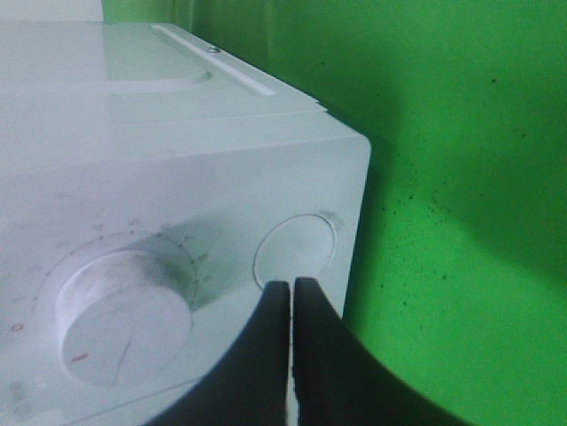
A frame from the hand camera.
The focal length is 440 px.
The surface at <472, 161> appears at a camera distance of 14.3 cm.
The surface at <422, 242> appears at a camera distance of 16.6 cm.
The surface at <298, 300> appears at a camera distance of 10.3 cm.
The surface at <527, 93> appears at a camera distance of 12.5 cm.
The surface at <351, 57> appears at a camera distance of 19.2 cm.
